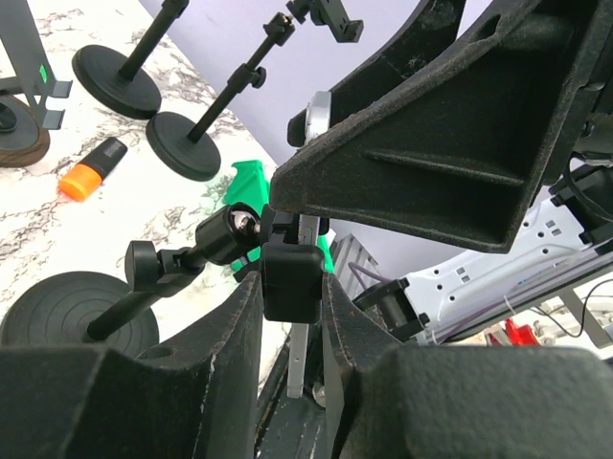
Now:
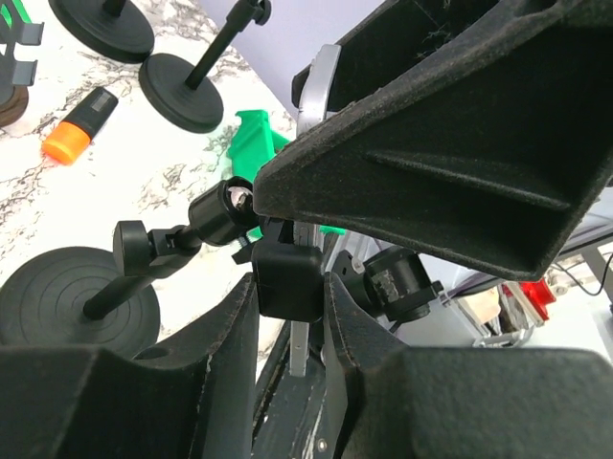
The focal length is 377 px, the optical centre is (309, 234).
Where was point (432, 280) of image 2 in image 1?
[418, 313]
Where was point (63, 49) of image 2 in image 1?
[82, 105]
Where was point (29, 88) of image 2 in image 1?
[51, 134]
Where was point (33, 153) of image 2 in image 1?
[49, 190]
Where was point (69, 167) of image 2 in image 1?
[81, 204]
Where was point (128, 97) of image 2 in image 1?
[136, 147]
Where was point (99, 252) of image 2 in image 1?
[104, 277]
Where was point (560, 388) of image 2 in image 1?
on the gripper
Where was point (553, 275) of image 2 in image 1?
[539, 327]
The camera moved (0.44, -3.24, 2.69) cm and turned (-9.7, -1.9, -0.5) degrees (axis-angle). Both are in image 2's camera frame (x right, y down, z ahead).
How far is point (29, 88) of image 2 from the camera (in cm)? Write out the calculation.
Match in image 1: (51, 134)
Lens distortion: small
Corrected for the turn = (51, 134) rotated by (9.7, 1.9, 0.5) degrees = (55, 63)
Shift in x = 55 - 29 = 26 px
Pixels from centre = 55 - 309 = -254 px
Depth = (focal length * move right - pixels from centre * move ahead) / shift = (377 * 0.44 - (-254) * 2.69) / 26 = (165.88 - (-683.26)) / 26 = 849.14 / 26 = 32.7 cm
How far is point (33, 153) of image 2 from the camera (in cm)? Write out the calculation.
Match in image 1: (49, 190)
Lens distortion: small
Corrected for the turn = (49, 190) rotated by (9.7, 1.9, 0.5) degrees = (59, 123)
Shift in y = 123 - 153 = -30 px
Pixels from centre = 123 - 234 = -111 px
Depth = (focal length * move down - pixels from centre * move ahead) / shift = (377 * (-3.24) - (-111) * 2.69) / (-30) = (-1221.48 - (-298.59)) / (-30) = -922.89 / (-30) = 30.8 cm
